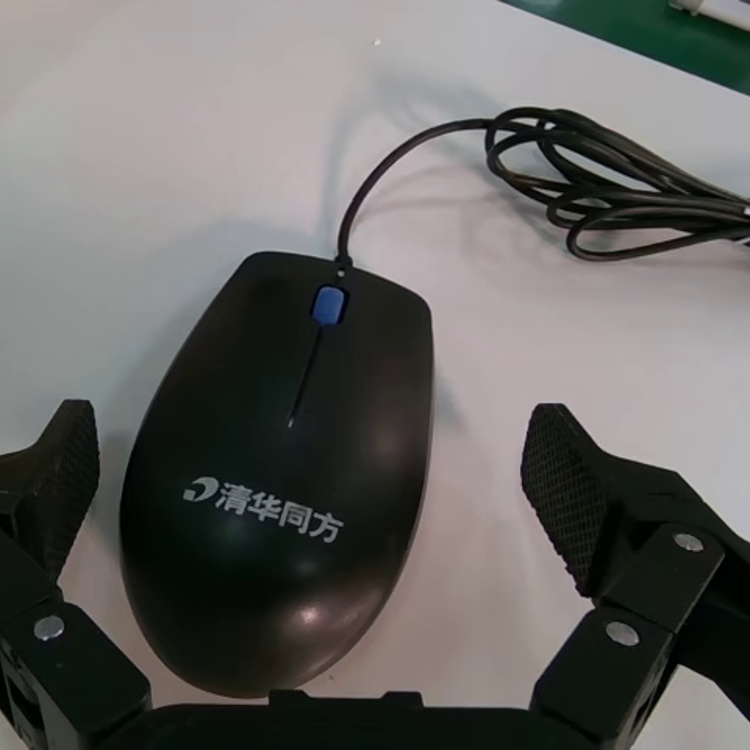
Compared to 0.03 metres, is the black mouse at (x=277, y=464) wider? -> Yes
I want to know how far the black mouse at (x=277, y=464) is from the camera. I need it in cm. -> 13.6 centimetres
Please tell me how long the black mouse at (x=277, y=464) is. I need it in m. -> 0.104 metres
